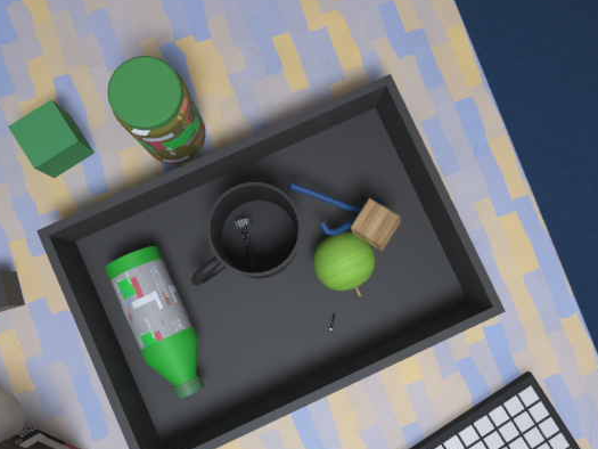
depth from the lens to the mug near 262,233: 64 cm
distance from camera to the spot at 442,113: 66 cm
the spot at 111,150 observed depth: 65 cm
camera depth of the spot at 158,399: 62 cm
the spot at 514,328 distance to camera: 64 cm
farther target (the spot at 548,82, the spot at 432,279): the spot at 548,82
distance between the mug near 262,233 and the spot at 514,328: 29 cm
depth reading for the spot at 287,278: 63 cm
